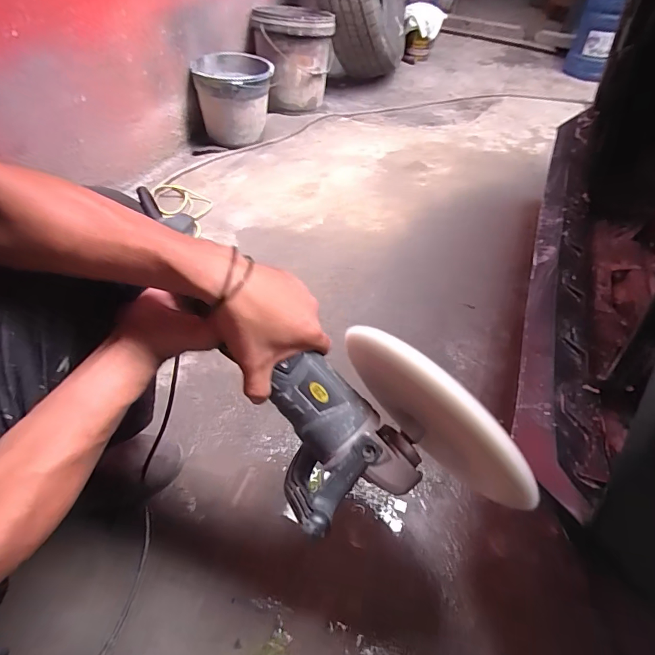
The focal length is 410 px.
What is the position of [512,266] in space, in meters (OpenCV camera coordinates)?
(0.493, -0.162, 1.098)

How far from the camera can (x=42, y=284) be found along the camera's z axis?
1.361 feet

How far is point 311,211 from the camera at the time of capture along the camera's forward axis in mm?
1247

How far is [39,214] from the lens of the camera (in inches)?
13.24

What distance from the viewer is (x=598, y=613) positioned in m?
0.582

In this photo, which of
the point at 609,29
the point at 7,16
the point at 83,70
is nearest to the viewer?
the point at 7,16

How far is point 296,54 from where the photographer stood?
5.216ft

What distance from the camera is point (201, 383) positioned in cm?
83.0

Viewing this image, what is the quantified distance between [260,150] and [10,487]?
138.2cm

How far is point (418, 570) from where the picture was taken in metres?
0.633

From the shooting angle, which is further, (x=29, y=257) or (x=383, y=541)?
(x=383, y=541)

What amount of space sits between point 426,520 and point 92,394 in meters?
0.549

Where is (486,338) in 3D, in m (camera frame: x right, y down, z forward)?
(0.373, 0.025, 0.969)

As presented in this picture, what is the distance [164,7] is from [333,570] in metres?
1.531

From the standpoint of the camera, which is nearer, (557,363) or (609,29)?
(557,363)

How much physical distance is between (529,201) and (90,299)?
4.302 ft

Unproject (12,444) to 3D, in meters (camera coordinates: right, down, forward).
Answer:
(-0.266, 0.099, 0.349)

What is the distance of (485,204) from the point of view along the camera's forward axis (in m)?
1.312

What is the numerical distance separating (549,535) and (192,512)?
1.864 ft

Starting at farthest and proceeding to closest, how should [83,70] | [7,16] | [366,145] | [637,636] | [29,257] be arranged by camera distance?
1. [366,145]
2. [83,70]
3. [7,16]
4. [637,636]
5. [29,257]

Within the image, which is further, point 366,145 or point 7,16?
point 366,145

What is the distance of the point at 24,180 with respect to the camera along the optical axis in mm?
339

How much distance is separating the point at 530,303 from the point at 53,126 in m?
1.137
